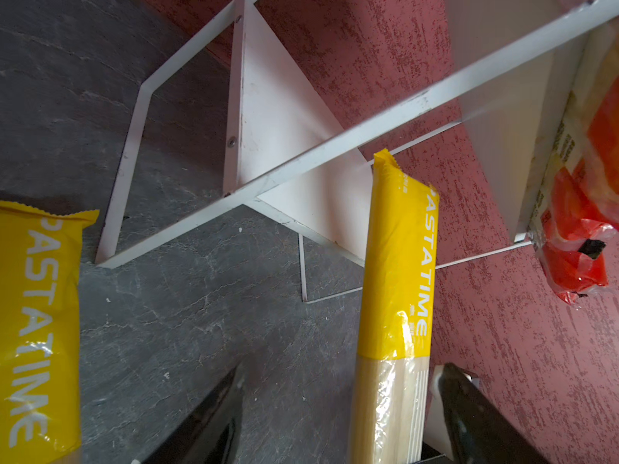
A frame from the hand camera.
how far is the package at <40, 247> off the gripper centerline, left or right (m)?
I'd say 0.195 m left.

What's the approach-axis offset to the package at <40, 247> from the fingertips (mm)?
Still 82 mm.

